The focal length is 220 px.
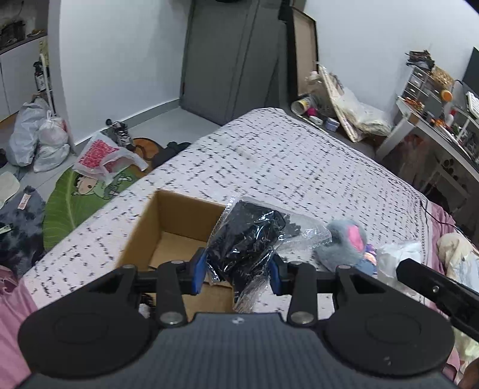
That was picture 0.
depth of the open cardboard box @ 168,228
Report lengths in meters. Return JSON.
{"estimate_m": 0.345}
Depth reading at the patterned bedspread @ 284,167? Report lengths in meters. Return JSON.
{"estimate_m": 0.538}
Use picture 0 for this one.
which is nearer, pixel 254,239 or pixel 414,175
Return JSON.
{"estimate": "pixel 254,239"}
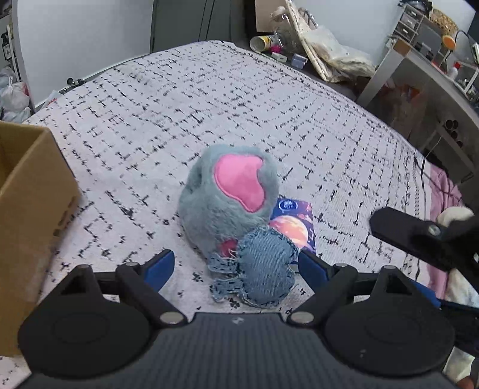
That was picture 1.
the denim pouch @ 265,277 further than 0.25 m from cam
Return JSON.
{"estimate": false}
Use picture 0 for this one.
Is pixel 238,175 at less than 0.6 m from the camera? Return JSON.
{"estimate": true}
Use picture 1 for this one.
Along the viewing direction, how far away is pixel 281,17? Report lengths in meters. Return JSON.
{"estimate_m": 0.603}
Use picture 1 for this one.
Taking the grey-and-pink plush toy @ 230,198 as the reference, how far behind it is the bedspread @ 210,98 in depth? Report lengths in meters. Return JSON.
{"estimate_m": 0.184}
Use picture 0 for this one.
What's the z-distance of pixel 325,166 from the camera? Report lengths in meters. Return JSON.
{"estimate_m": 0.575}
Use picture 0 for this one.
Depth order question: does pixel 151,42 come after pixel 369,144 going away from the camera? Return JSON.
{"estimate": true}
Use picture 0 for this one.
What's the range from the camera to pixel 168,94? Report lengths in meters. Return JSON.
{"estimate_m": 1.487}
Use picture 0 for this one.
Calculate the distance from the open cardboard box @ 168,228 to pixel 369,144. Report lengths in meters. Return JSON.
{"estimate_m": 0.912}
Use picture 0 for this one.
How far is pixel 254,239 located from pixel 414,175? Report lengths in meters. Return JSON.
{"estimate_m": 1.118}
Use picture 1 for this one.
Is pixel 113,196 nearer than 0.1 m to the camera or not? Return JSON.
{"estimate": false}
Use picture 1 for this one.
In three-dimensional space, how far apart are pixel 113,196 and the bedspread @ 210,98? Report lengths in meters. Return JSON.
{"estimate_m": 0.222}
